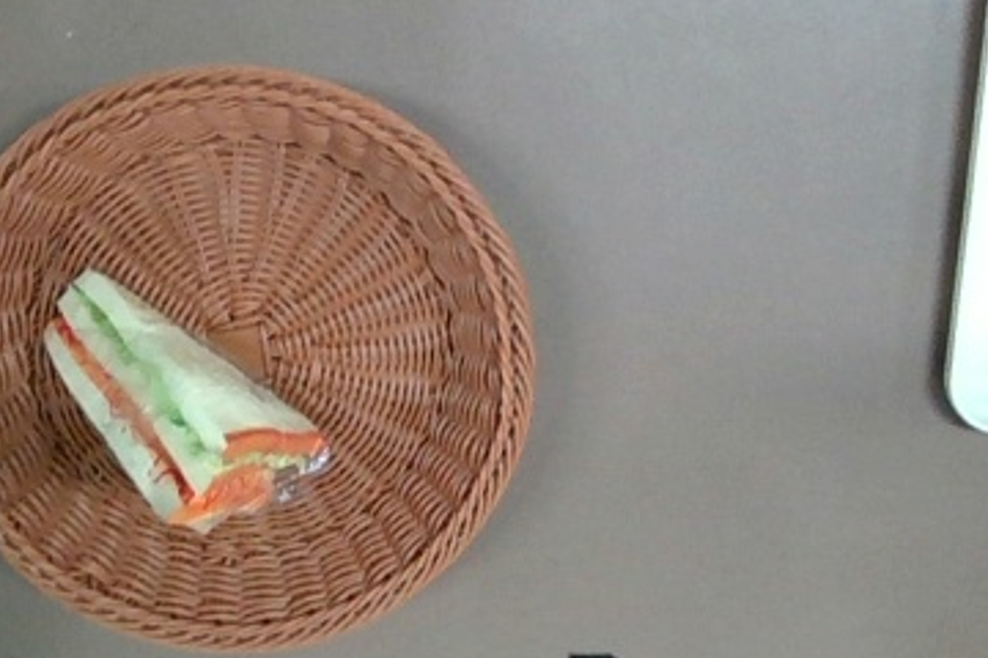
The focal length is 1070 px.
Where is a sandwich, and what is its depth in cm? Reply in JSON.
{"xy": [185, 404], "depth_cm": 47.0}
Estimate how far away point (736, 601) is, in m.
0.608
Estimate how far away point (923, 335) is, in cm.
58.8
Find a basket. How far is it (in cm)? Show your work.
Pixel: (404, 270)
Opposite edges: (227, 69), (227, 651)
Span in the image = 651 - 69 = 582 px
Real span ~ 29.2 cm
Depth = focal length * real span / span in the image = 1070 * 29.2 / 582 = 53.7 cm
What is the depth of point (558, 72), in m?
0.555
